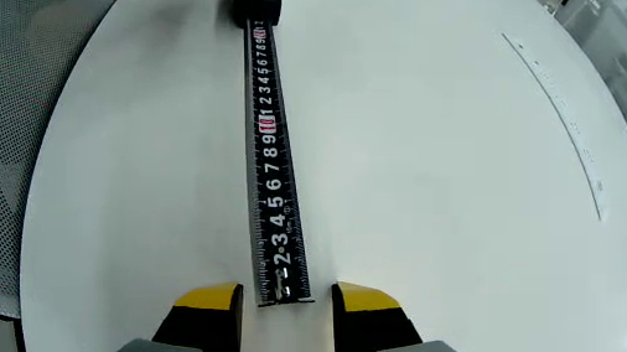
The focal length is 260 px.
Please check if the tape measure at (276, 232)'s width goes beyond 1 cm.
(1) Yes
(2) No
(1)

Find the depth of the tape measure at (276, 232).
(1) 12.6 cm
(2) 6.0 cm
(1)

